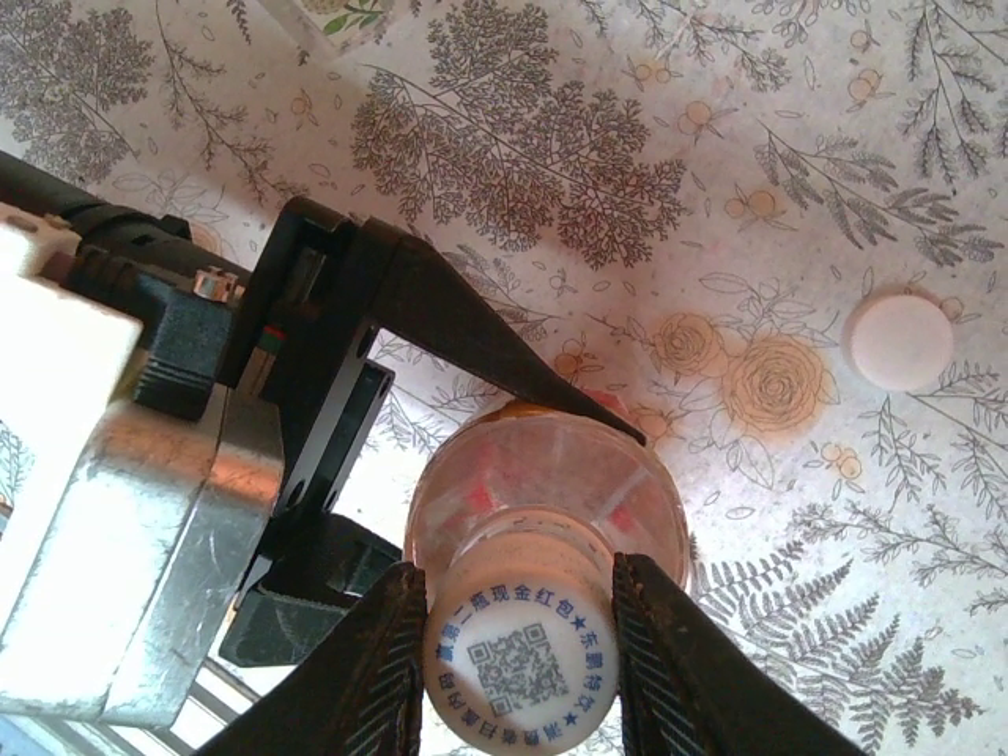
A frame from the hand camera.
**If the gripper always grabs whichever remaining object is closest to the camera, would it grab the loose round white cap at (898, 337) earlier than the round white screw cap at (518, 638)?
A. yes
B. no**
B.

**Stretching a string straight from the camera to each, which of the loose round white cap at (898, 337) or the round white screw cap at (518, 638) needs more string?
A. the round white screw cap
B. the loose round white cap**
B.

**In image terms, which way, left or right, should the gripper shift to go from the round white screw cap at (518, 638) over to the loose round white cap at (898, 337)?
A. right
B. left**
A.

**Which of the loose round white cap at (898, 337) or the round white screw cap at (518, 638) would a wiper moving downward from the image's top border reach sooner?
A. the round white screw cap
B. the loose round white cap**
B.

